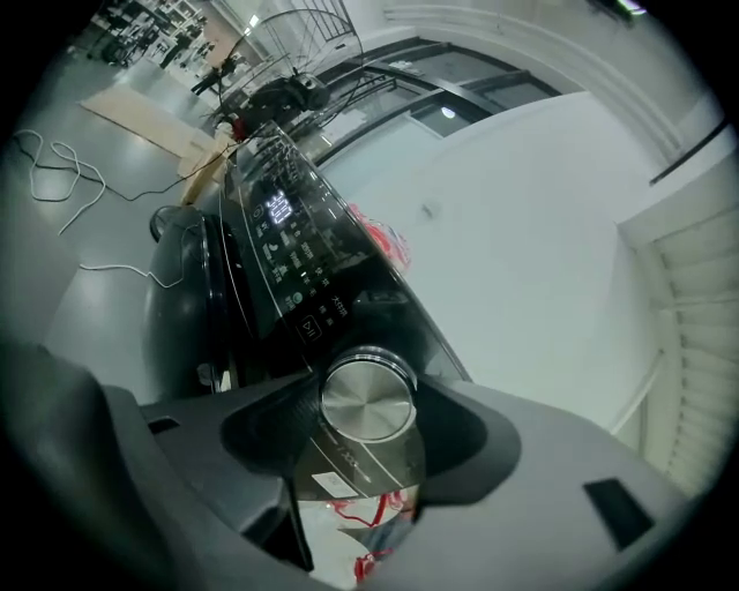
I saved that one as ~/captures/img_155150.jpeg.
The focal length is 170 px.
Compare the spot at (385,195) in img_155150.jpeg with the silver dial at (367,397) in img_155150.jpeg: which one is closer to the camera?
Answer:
The silver dial at (367,397) in img_155150.jpeg
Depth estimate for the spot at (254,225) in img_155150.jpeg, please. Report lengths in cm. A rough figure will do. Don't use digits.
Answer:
Sixteen centimetres
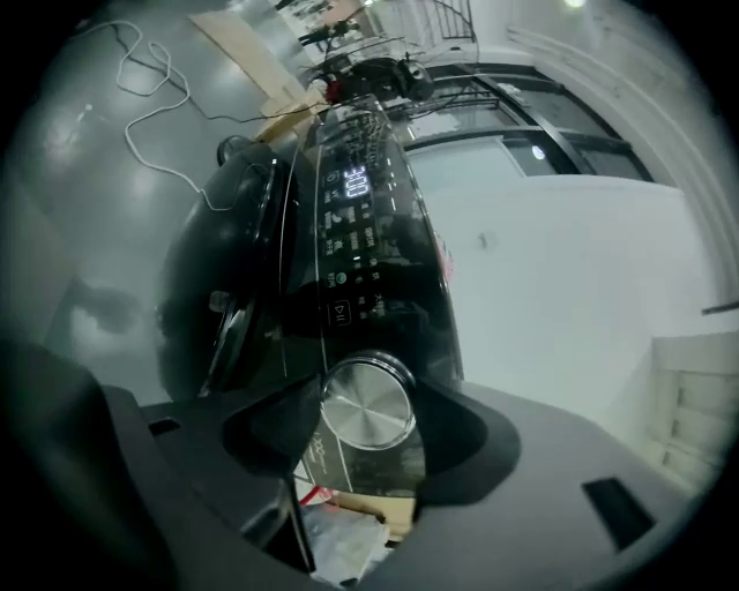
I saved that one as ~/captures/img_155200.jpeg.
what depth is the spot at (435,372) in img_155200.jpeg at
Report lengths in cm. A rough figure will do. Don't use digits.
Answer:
Eleven centimetres
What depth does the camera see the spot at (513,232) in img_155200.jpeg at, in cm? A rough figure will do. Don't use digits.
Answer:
Seventy-five centimetres
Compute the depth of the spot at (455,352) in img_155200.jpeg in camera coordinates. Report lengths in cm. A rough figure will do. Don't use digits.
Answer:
Eleven centimetres
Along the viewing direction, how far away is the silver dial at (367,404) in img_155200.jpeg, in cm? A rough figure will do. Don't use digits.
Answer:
Nine centimetres
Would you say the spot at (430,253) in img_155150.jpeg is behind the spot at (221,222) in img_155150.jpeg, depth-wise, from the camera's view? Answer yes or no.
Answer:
Yes
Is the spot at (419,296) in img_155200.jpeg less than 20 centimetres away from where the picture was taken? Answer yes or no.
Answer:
Yes
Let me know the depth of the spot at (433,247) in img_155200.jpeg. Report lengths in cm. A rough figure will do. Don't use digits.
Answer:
Twelve centimetres
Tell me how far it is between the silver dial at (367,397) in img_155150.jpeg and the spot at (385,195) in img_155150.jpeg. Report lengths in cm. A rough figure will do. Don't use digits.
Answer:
One hundred eight centimetres
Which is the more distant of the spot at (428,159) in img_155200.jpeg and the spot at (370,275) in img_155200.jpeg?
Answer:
The spot at (428,159) in img_155200.jpeg
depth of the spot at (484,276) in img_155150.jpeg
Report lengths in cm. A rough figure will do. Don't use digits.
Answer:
Seventy-five centimetres
